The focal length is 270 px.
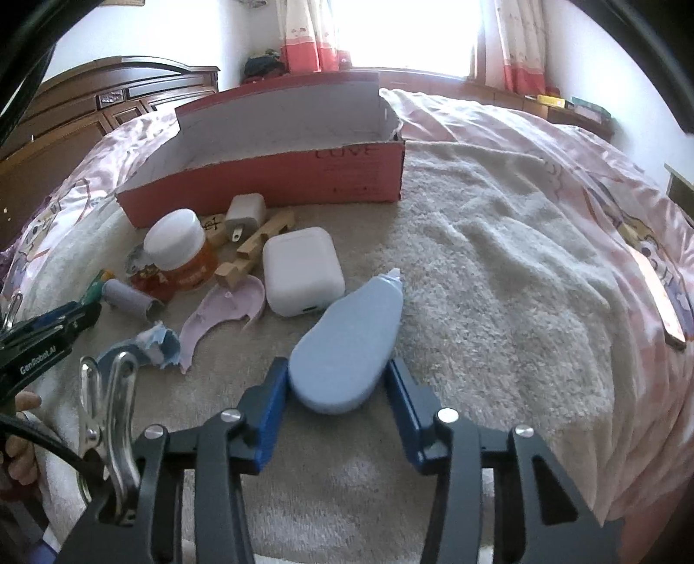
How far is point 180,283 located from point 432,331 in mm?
157

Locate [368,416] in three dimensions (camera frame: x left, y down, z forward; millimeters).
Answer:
(-15, 53, 109)

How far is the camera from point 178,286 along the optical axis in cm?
15.7

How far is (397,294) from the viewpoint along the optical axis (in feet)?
0.43

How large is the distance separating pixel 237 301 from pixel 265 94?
27.1cm

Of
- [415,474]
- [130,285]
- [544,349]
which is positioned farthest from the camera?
[130,285]

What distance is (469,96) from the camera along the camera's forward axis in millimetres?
1606

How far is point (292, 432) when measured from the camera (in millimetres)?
107

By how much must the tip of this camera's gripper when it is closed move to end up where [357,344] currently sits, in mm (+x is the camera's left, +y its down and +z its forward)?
(-8, -16, -17)

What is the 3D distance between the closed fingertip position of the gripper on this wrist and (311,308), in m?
0.04

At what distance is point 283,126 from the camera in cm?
28.9

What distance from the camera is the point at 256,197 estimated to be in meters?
0.18

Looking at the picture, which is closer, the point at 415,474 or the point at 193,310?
the point at 415,474

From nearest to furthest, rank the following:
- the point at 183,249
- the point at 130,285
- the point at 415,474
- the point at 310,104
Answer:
the point at 415,474
the point at 183,249
the point at 130,285
the point at 310,104

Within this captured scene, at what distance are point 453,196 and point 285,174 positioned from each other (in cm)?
14.4

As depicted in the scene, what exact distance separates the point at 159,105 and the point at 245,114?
130.9cm

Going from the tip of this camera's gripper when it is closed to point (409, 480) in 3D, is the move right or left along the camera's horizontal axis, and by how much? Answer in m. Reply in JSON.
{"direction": "right", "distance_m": 0.030}

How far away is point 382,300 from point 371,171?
10.7 cm

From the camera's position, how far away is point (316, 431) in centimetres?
10.7

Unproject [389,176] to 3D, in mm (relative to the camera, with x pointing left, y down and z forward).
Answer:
(-41, -90, 183)

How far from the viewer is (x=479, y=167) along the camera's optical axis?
0.24 m

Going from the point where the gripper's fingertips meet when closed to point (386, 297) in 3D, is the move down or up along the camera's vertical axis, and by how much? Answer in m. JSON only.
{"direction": "up", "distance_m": 0.036}

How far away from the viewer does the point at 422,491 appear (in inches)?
3.37

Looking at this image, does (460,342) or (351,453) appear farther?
(460,342)

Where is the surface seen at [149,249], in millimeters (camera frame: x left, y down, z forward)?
(114, -29, 132)

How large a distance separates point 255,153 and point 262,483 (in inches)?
13.21

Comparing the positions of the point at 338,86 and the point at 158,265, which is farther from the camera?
the point at 338,86
